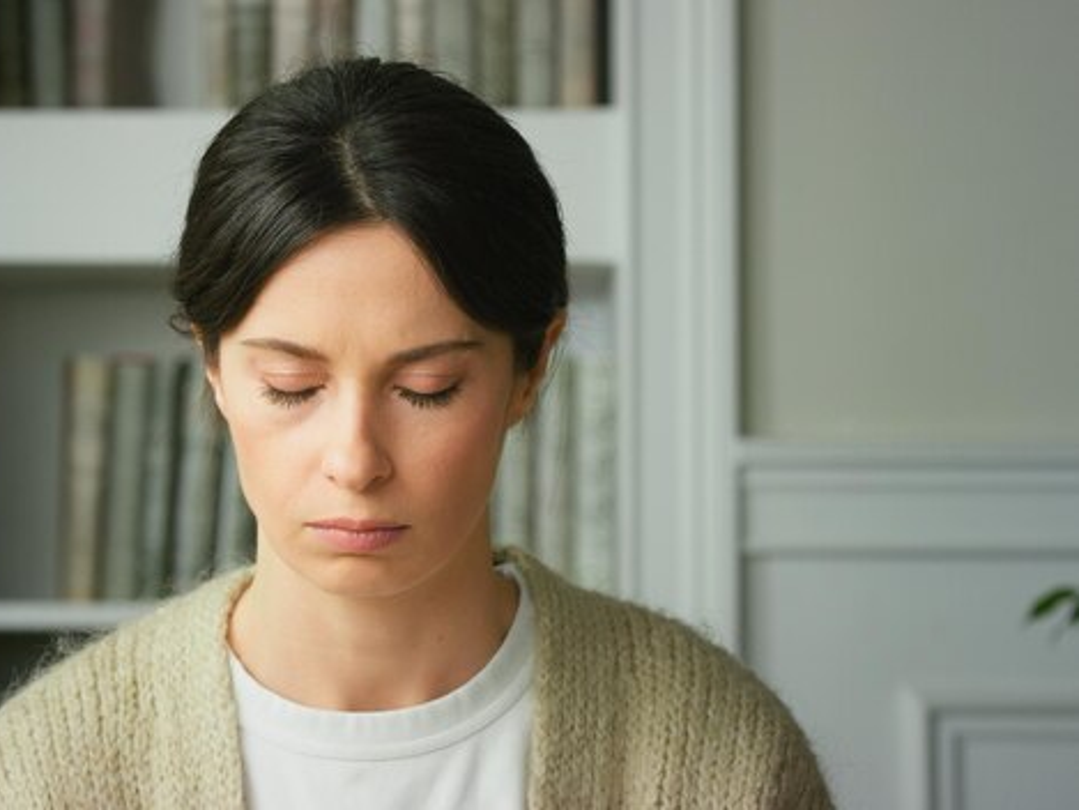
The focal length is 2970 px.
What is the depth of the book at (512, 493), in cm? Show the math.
Edge pixels: (516, 425), (511, 546)
Actual size ≈ 9.6 cm
Size in the image = sqrt((516 - 511)^2 + (546 - 425)^2) = 121 px
Depth = focal length * actual size / size in the image = 2970 * 9.6 / 121 = 235.6 cm
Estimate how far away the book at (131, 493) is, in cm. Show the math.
Edge pixels: (134, 354), (122, 601)
Actual size ≈ 19.8 cm
Size in the image = sqrt((134 - 122)^2 + (601 - 354)^2) = 247 px
Depth = focal length * actual size / size in the image = 2970 * 19.8 / 247 = 238.1 cm
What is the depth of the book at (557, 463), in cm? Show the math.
Edge pixels: (563, 355), (559, 571)
Actual size ≈ 17.2 cm
Size in the image = sqrt((563 - 559)^2 + (571 - 355)^2) = 216 px
Depth = focal length * actual size / size in the image = 2970 * 17.2 / 216 = 236.5 cm
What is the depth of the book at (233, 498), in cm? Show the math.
Edge pixels: (226, 434), (225, 570)
Actual size ≈ 10.9 cm
Size in the image = sqrt((226 - 225)^2 + (570 - 434)^2) = 136 px
Depth = focal length * actual size / size in the image = 2970 * 10.9 / 136 = 238.0 cm
